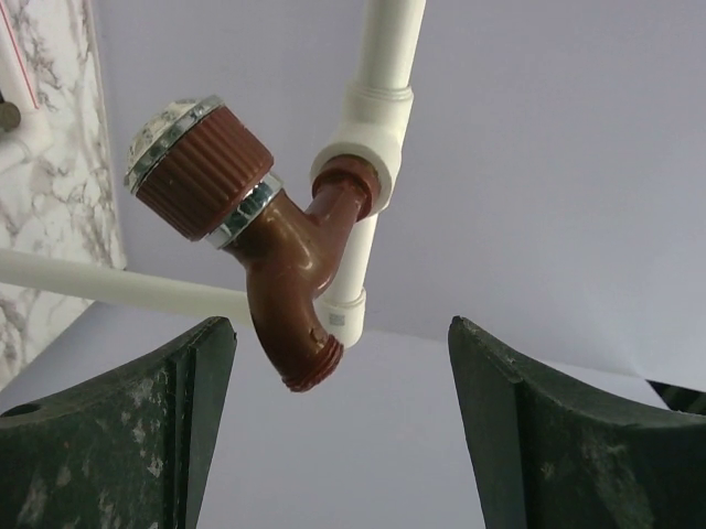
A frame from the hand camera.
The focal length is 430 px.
**Find the depth of the white T-fitting near (x=370, y=127).**
7.5 in

**Is the gap between the camera and the spot at pixel (x=8, y=347) smaller than 10 in? True or false?**
false

**Check if the spot at pixel (x=395, y=298) is closer to camera than the spot at pixel (x=281, y=343). True or false?**
false

**Depth reading at the spot at pixel (x=546, y=263)?**
26.1 in

**Is the spot at pixel (x=95, y=324) nearer than 59 in to the camera or not? True or false?**
true

**Which one's further back, the spot at pixel (x=596, y=28) or the spot at pixel (x=220, y=270)?**
the spot at pixel (x=220, y=270)

**How far are the spot at pixel (x=546, y=263) and the white T-fitting near (x=370, y=127) from each other?**
21.9 in

